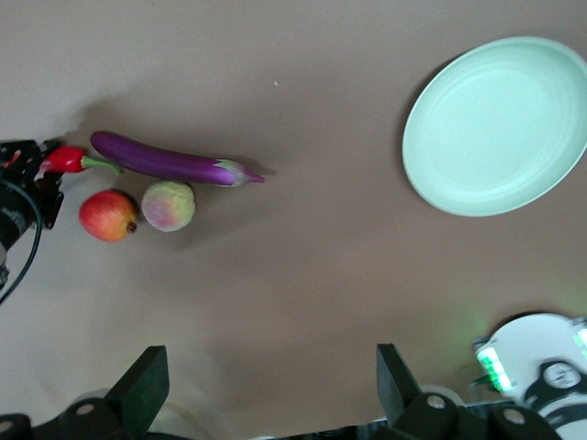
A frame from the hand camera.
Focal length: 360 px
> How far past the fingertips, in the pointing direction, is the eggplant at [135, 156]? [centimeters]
About 34.0 cm, forward only.
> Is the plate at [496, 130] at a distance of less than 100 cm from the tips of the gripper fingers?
yes
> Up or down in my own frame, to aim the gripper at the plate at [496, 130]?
Shift up.
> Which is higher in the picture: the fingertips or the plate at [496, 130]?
In the picture, the plate at [496, 130] appears higher than the fingertips.
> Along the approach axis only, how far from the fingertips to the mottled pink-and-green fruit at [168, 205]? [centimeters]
About 34.1 cm along the axis.
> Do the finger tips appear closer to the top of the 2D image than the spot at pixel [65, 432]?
Yes.
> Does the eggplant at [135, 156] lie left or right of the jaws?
left
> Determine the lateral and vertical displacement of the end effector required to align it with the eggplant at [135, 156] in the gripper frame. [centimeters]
You'd move 20.7 cm left and 11.1 cm up.
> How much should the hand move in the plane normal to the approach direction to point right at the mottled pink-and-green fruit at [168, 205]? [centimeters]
Move 16.4 cm left and 4.3 cm up.
